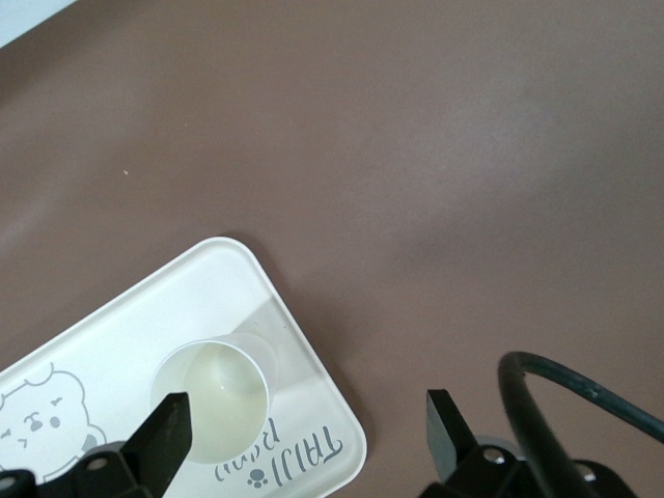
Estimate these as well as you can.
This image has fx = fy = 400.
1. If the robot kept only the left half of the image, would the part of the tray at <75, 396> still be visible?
yes
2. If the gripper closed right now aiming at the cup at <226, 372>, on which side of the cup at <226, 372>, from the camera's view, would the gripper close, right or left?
right
